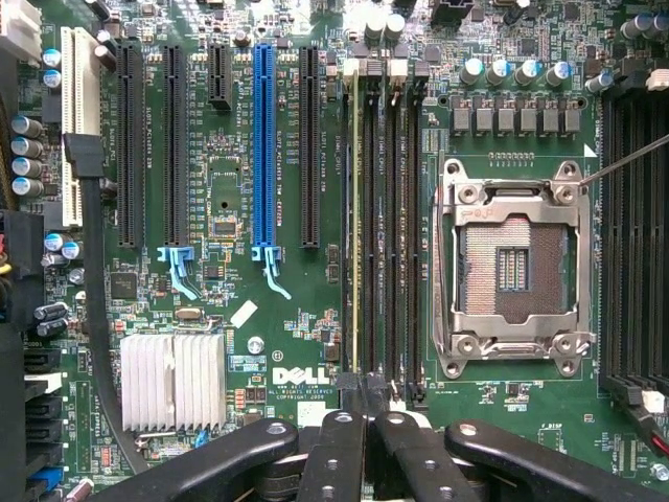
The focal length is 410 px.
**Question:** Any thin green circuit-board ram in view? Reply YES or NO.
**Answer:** YES

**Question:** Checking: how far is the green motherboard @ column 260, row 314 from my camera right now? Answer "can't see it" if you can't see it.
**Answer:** 193 millimetres

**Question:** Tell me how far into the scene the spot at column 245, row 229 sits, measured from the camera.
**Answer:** 192 millimetres

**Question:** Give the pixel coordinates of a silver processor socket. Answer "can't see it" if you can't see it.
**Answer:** column 512, row 268

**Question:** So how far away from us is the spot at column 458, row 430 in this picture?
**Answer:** 102 millimetres

